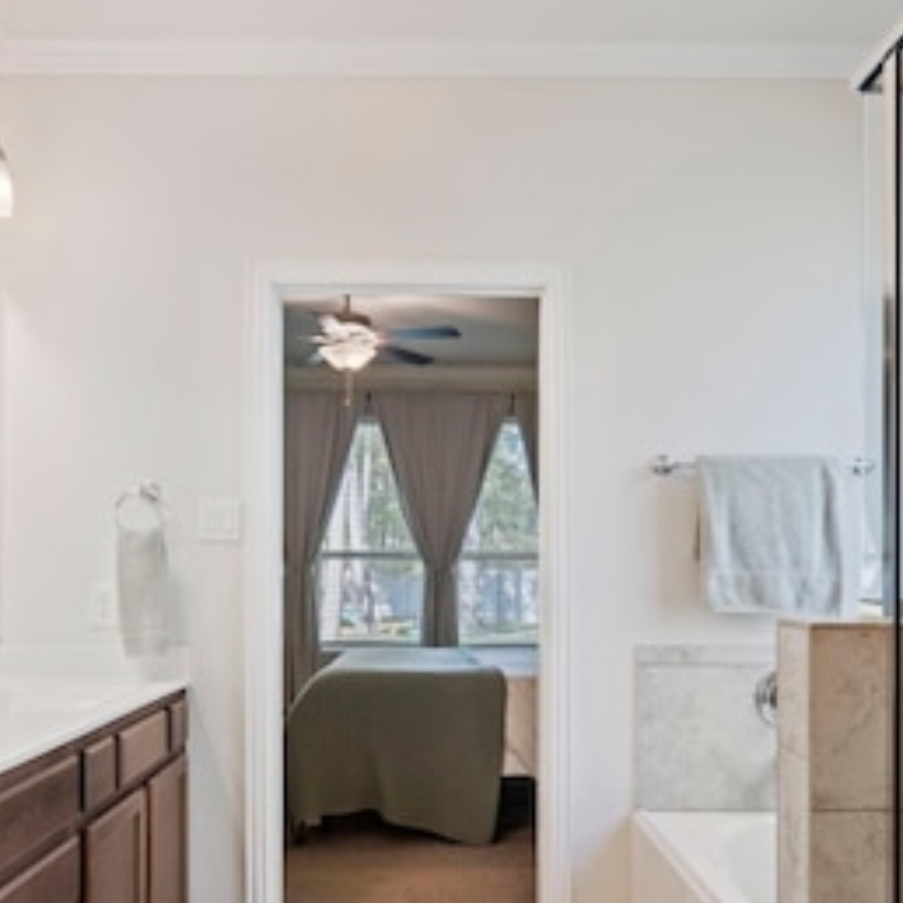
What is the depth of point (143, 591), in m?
2.775
